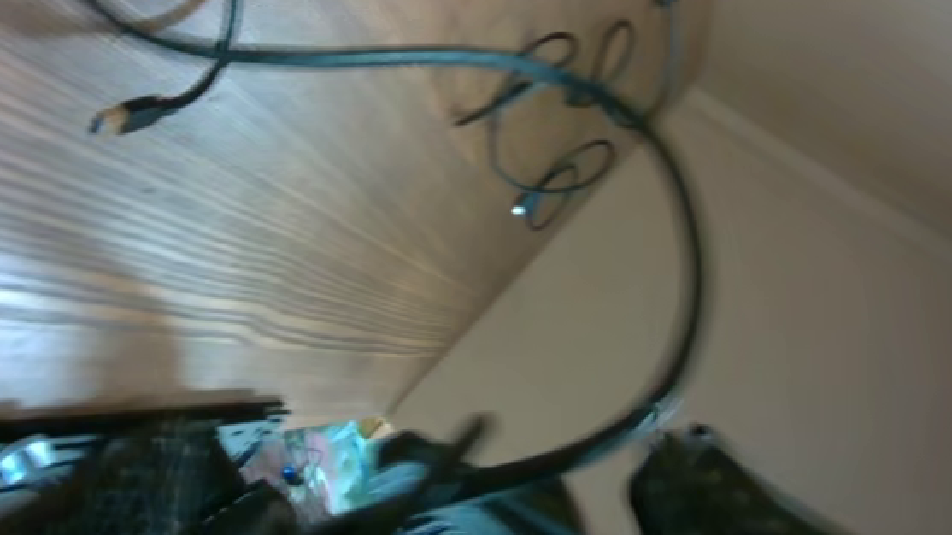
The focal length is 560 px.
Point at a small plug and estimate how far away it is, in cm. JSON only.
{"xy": [129, 117], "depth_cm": 28.1}
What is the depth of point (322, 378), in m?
0.676
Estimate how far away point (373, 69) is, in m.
0.381
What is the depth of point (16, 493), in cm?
37.6
